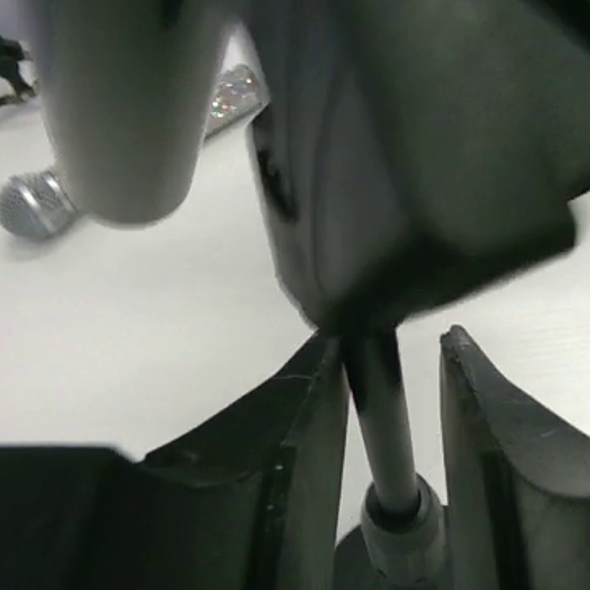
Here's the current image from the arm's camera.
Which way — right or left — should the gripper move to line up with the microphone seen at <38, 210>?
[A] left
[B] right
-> A
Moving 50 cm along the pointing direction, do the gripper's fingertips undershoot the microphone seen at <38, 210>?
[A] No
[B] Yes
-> A
